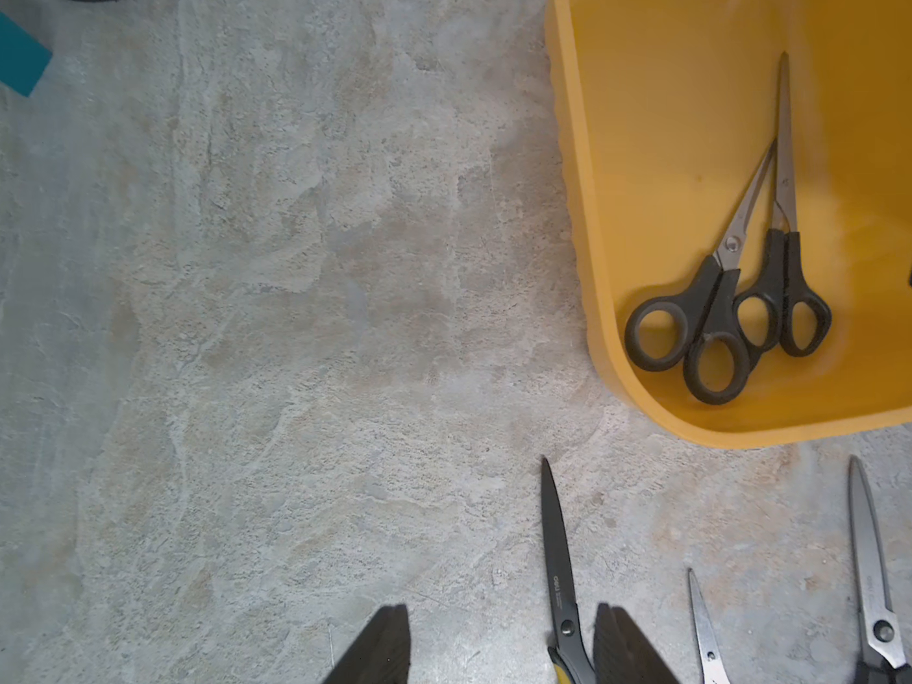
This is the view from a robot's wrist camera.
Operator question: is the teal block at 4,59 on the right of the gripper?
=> no
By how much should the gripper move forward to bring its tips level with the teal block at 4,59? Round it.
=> The gripper's remaining advance to be level with the teal block at 4,59 is 0.18 m.
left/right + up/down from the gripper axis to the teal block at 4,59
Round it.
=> To center the teal block at 4,59 on the tool axis, the gripper moves 0.23 m left and 0.12 m up.
